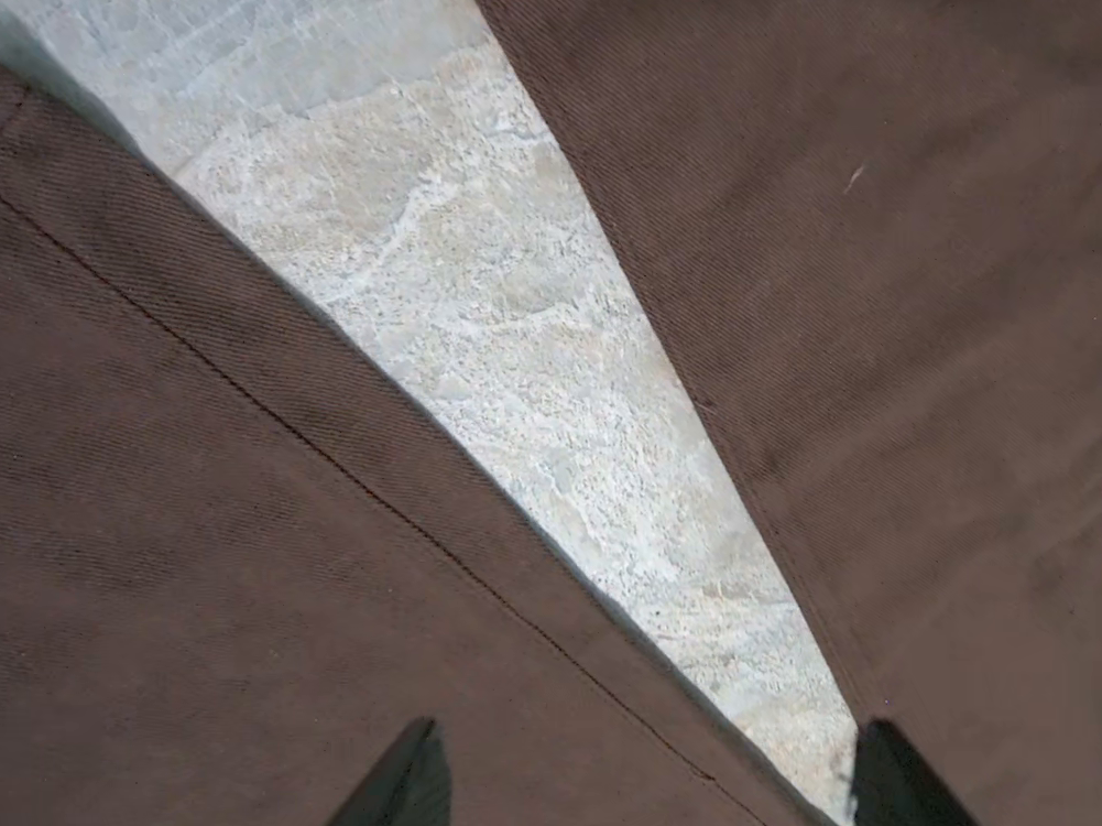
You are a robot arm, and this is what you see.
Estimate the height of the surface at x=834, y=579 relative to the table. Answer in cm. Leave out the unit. 0.0
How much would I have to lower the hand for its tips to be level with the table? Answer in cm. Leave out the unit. 15.6
